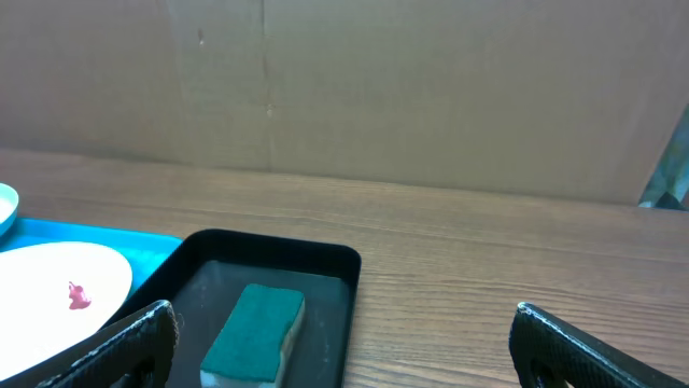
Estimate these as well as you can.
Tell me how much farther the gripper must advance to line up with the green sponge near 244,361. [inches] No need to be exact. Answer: 4
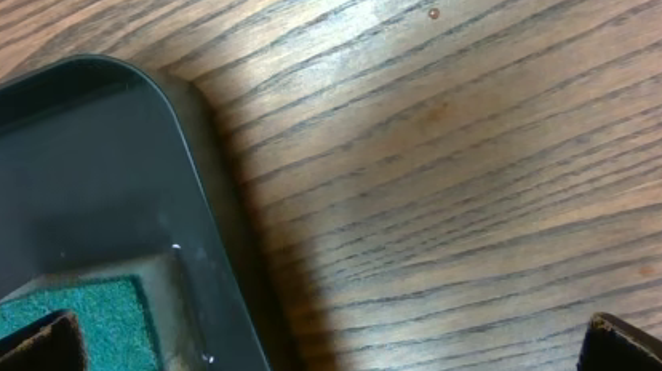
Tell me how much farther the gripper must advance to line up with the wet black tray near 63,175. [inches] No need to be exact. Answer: 4
